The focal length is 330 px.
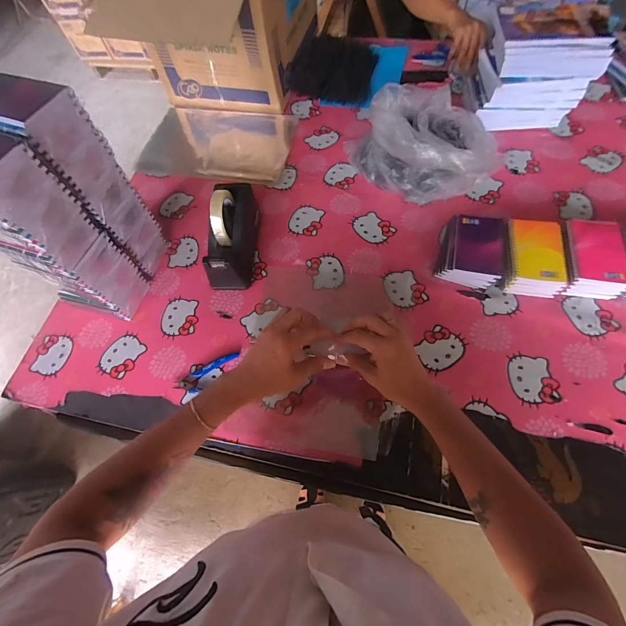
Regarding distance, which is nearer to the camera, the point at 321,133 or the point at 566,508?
the point at 566,508

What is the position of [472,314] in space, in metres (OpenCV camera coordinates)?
(0.291, 0.004, 0.605)

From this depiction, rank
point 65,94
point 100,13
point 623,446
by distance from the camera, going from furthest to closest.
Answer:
point 100,13 > point 623,446 > point 65,94

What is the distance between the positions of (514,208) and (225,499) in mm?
1381

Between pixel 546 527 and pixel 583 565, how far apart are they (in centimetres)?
3.7

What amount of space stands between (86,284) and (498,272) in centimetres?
70.6

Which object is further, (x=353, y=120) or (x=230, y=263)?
(x=353, y=120)

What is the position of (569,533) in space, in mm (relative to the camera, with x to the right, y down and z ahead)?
(250, 215, 324)

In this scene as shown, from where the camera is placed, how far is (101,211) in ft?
1.775

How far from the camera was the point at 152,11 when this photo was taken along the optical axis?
765 millimetres

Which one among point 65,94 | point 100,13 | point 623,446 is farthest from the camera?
point 100,13

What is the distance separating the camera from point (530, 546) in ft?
1.070

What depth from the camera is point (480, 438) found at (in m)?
0.366

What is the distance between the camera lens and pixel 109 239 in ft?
1.853

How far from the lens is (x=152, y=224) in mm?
665

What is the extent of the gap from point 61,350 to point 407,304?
0.674 meters

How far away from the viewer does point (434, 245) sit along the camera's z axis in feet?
2.232

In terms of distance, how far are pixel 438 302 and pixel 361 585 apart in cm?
48.5

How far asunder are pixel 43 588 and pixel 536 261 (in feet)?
2.388

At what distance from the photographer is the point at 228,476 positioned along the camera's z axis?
1344 millimetres

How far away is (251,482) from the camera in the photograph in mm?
1327

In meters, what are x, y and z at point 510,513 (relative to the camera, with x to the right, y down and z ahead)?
(0.202, 0.204, 0.339)
